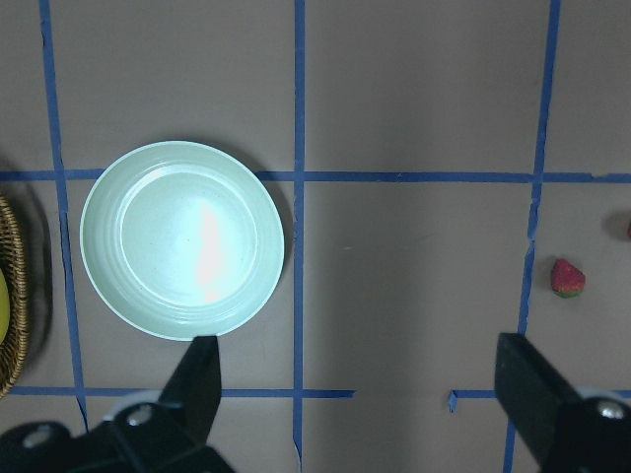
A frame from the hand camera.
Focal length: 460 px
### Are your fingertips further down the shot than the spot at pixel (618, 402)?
no

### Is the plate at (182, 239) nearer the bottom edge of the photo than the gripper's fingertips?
no

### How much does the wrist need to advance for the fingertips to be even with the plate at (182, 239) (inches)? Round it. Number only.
12

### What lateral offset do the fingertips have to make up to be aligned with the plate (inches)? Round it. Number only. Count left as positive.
+6

